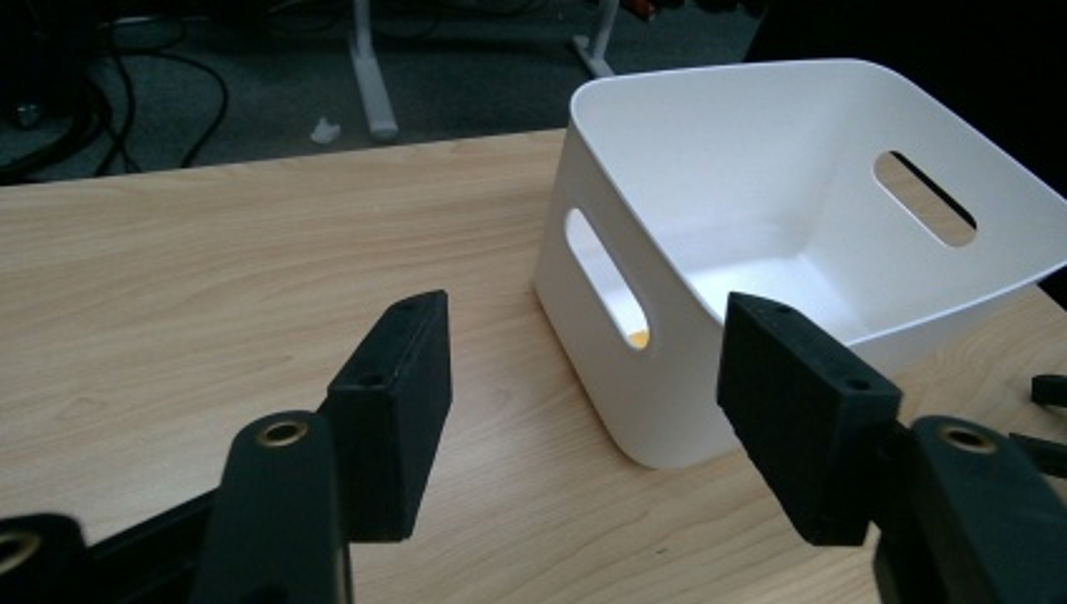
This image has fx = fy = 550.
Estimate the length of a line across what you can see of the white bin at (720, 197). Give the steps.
Physical size ≈ 28.8 cm
Opposite edges: (548, 317), (964, 125)
Size in the image = √((964 − 548)² + (317 − 125)²) = 458 px
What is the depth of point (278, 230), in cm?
37.6
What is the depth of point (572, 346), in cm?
33.6
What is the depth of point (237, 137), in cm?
132.1
